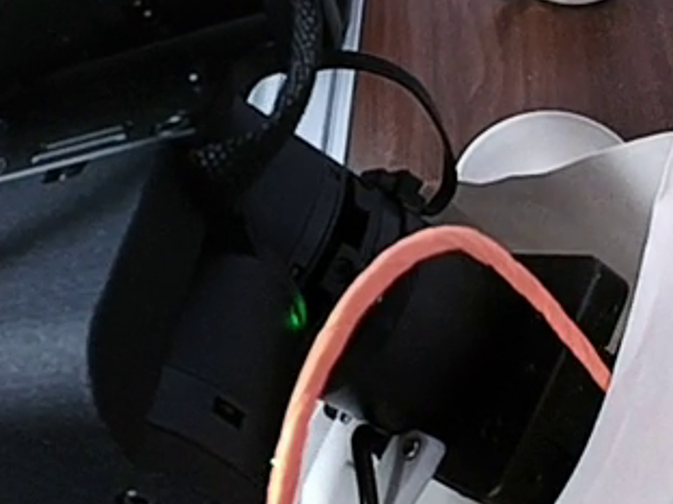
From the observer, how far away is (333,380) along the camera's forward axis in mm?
175

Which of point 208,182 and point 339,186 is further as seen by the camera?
point 339,186

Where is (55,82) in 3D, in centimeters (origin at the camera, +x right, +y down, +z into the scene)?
(-5.6, -3.4, 13.6)

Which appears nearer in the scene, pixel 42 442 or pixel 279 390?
pixel 42 442

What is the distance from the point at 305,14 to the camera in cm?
12.8

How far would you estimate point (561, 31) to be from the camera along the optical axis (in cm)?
51.4

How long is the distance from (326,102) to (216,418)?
1.513 ft

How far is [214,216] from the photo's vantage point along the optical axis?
120 mm

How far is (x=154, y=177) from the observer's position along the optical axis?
10.2cm

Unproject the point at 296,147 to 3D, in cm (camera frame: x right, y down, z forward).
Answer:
(-0.9, -2.4, 16.4)

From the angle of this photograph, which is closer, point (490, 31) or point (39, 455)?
point (39, 455)

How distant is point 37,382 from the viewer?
0.255ft

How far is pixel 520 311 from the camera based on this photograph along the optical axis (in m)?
0.19

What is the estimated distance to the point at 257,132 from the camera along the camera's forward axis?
0.12m

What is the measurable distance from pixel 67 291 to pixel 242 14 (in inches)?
2.73

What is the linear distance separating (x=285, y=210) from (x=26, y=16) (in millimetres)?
68
